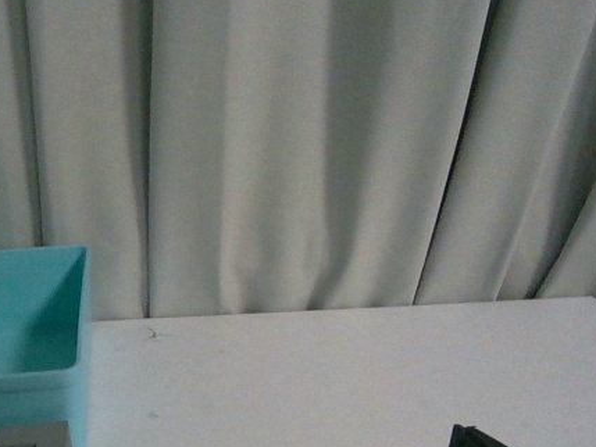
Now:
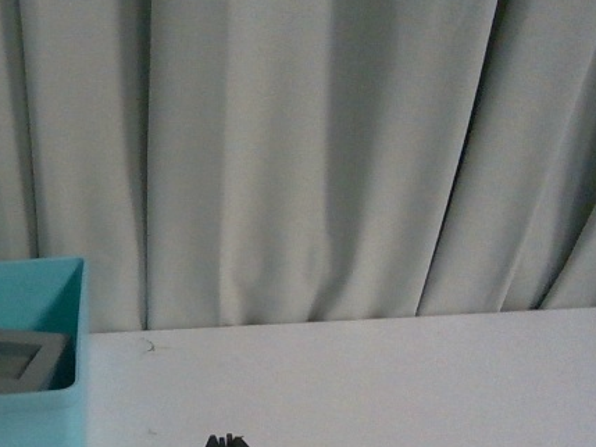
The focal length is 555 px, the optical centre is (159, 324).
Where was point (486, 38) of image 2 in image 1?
[482, 29]
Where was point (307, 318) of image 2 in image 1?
[306, 306]
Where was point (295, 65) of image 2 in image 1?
[294, 57]
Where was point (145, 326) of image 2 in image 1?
[146, 314]
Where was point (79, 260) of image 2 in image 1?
[82, 248]
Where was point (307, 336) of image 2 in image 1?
[306, 324]
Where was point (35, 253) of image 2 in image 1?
[39, 241]
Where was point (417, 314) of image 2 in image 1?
[414, 303]
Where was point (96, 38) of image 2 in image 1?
[99, 29]
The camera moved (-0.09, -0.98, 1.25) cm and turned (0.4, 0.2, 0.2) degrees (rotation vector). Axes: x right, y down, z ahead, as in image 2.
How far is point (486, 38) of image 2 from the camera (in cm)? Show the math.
In image 1: (482, 29)
Lens distortion: small
With the camera's turn undone = (482, 29) rotated by (-0.4, -0.2, -0.2) degrees = (477, 33)
Shift in x = 477 - 486 = -9 px, too small to triangulate
Depth by eye: about 47.7 cm
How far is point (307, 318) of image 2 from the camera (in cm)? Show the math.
In image 1: (306, 306)
Lens distortion: small
With the camera's turn undone = (306, 306) rotated by (-0.4, -0.2, -0.2) degrees = (304, 309)
Shift in y = 309 - 318 = -9 px, too small to triangulate
Depth by eye: about 66.9 cm
